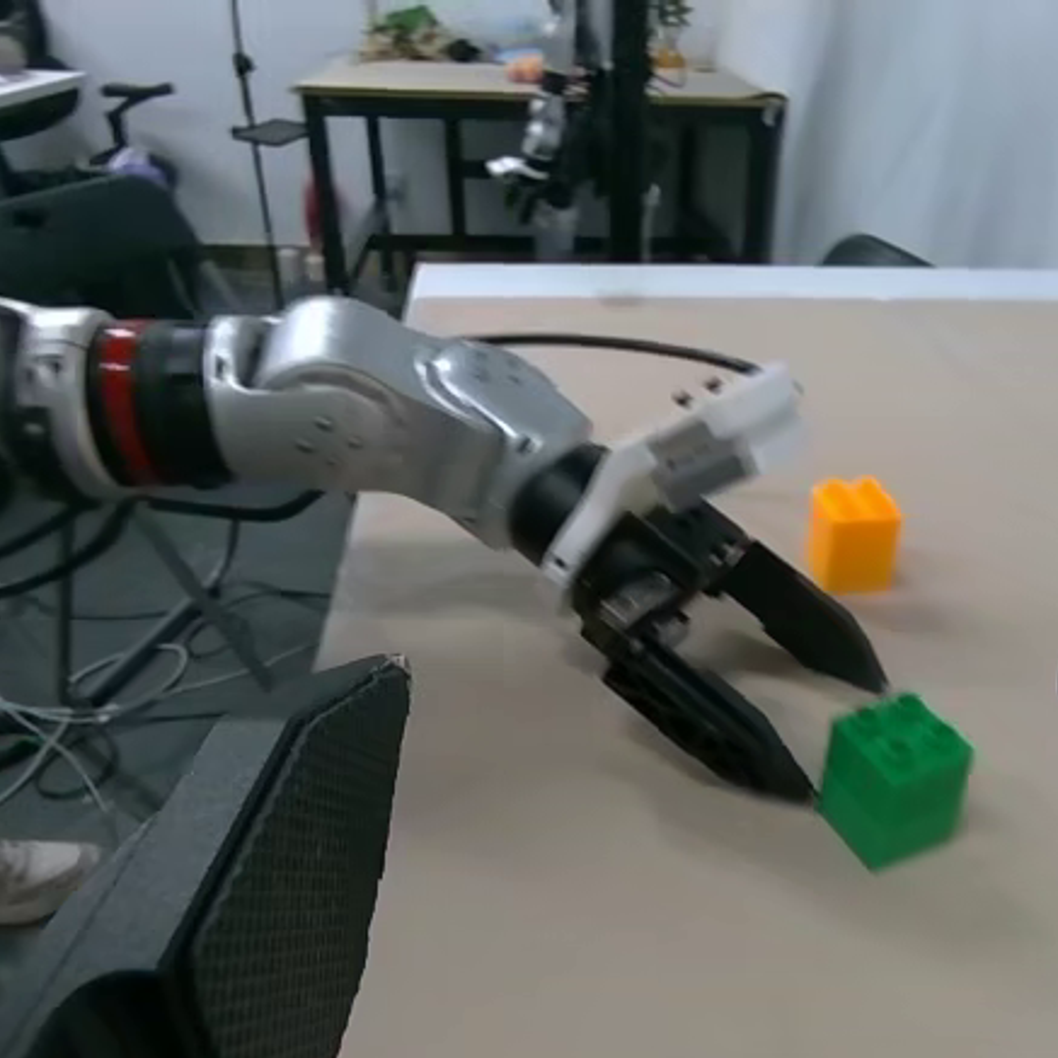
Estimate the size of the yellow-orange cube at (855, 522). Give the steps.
Physical size ≈ 4.6 cm
Edge pixels: (855, 483), (855, 591)
Size in the image = 591 - 483 = 108 px
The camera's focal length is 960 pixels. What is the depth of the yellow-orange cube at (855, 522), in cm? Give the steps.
Depth = focal length · physical size / size in the image = 960 · 4.6 / 108 = 40.9 cm
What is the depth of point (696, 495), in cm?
30.3
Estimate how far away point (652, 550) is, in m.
0.305
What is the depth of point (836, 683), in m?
0.346
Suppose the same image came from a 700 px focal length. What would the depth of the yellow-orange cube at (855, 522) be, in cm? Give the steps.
Depth = focal length · physical size / size in the image = 700 · 4.6 / 108 = 29.8 cm
